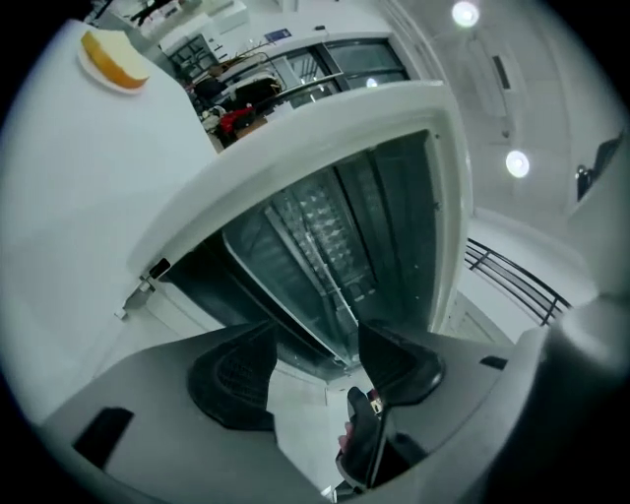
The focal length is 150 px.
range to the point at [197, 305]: 9.8 centimetres.
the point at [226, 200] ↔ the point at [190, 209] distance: 2.0 centimetres.
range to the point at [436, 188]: 8.5 centimetres.
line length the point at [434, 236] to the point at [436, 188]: 4.6 centimetres.
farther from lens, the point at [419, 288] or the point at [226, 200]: The point at [419, 288].
